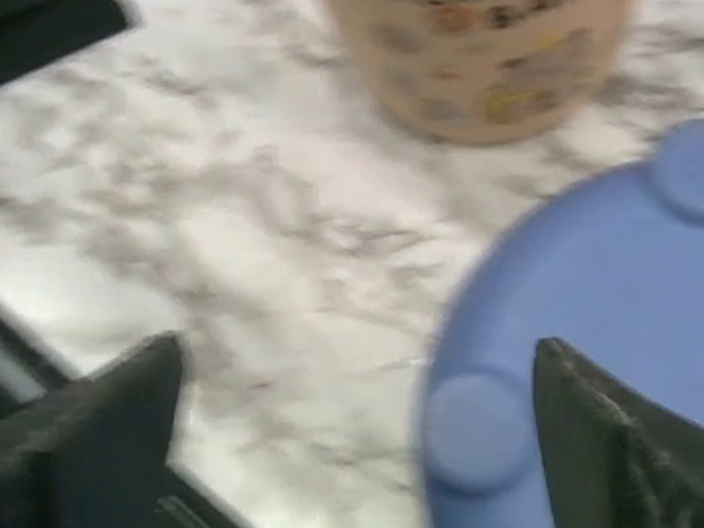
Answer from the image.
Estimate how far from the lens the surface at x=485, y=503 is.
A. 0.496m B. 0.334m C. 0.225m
C.
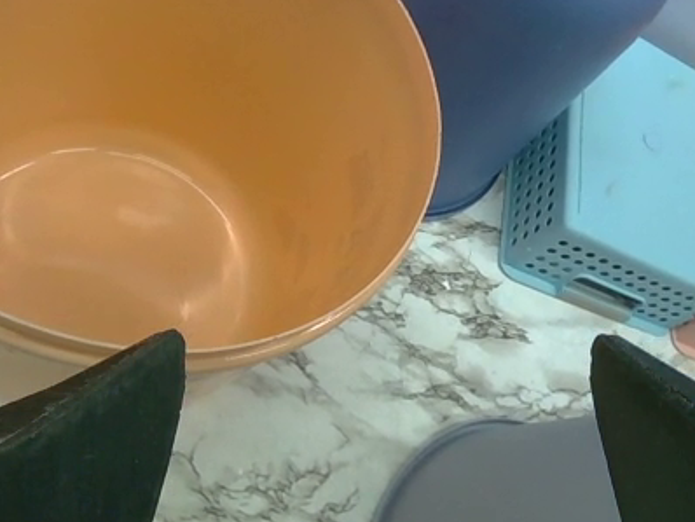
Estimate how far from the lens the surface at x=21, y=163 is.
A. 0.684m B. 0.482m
B.
